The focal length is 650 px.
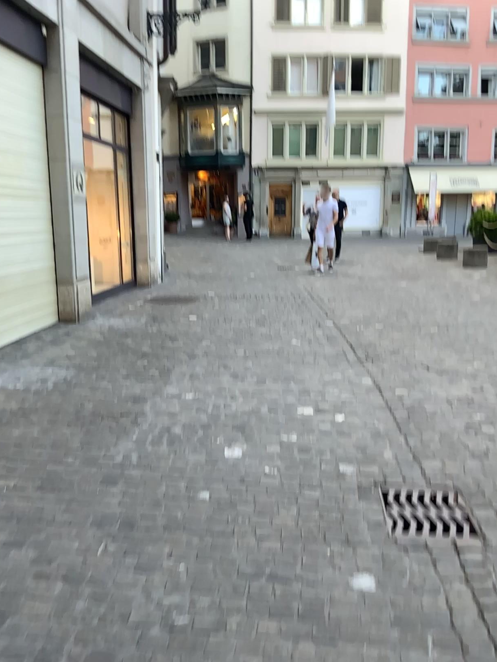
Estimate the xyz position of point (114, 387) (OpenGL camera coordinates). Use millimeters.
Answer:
(-977, -411, -4702)

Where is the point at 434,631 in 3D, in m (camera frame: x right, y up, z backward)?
(0.59, -0.96, -2.05)

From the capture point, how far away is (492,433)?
12.8ft

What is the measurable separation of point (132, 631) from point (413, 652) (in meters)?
0.86

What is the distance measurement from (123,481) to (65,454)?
489 mm

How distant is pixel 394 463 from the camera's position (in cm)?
349

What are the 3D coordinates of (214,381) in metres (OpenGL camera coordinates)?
(-0.26, -0.38, -4.89)

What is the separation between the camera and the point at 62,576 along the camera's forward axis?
7.58ft

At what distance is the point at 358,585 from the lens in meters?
2.31

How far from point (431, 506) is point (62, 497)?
5.56 feet

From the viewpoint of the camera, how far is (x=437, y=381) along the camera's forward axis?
497 centimetres

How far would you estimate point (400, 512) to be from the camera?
2.92m

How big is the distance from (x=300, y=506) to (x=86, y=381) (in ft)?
7.87

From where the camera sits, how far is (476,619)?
2116 mm

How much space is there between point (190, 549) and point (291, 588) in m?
0.46

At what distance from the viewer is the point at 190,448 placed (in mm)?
3617

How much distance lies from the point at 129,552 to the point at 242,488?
0.78m

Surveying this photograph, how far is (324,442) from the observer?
3781 mm
